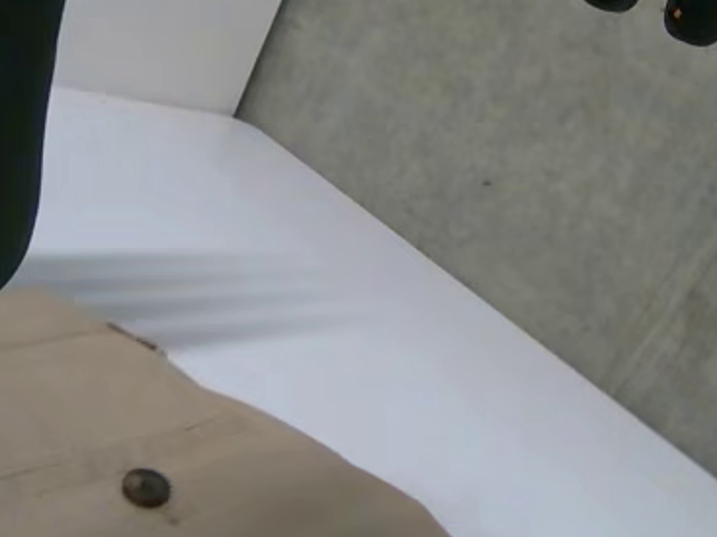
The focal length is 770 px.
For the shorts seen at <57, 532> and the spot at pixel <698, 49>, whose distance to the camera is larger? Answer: The spot at pixel <698, 49>.
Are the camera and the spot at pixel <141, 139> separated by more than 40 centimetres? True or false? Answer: True.
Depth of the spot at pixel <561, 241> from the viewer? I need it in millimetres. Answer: 718 millimetres.
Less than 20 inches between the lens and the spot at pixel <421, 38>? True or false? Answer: False.
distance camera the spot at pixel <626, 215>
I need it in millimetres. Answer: 678 millimetres.
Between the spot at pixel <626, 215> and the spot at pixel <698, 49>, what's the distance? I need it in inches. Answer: 6.1 inches.
